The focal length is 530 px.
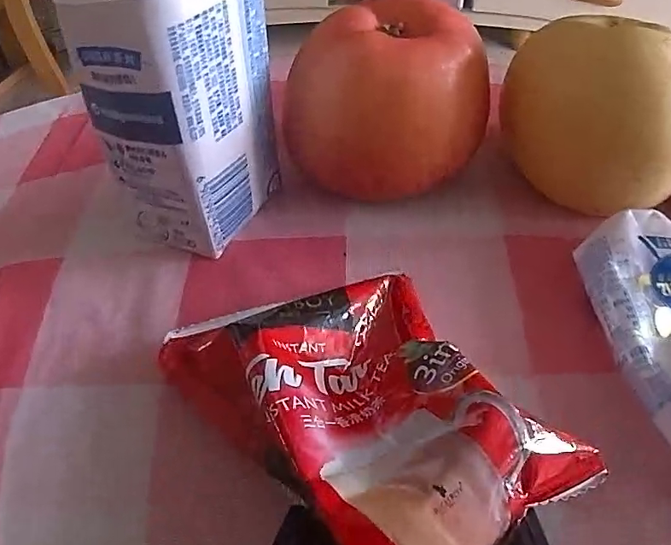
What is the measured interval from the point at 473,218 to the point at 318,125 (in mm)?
66

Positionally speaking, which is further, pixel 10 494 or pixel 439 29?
pixel 439 29

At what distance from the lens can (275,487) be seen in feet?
0.423

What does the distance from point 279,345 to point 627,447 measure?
0.102 m

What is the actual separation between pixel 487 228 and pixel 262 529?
0.126 meters

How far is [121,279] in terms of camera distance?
17.9 cm

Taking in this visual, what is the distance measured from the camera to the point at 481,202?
19.3 cm

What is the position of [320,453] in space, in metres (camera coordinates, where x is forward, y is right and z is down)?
(0.102, -0.004, 0.036)

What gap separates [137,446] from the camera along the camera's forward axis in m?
0.139

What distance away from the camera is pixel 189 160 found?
149mm

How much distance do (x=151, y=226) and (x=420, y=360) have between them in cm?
11.4

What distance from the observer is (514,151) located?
186 millimetres

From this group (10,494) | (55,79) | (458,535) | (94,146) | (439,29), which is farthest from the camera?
(55,79)

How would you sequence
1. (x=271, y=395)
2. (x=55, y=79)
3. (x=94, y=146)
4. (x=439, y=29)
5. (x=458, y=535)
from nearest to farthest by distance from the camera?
1. (x=458, y=535)
2. (x=271, y=395)
3. (x=439, y=29)
4. (x=94, y=146)
5. (x=55, y=79)

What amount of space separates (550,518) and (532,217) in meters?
0.111

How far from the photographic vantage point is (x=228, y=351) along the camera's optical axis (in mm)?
121

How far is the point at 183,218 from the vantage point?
16.9 cm

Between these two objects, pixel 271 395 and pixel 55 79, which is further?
pixel 55 79

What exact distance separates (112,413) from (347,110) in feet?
0.378

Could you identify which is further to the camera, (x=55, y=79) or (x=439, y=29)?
(x=55, y=79)

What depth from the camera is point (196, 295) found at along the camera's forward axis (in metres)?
0.172

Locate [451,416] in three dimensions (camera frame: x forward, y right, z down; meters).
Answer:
(0.104, 0.024, 0.030)

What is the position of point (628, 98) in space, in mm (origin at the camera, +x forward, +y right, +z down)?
(142, 88, -60)
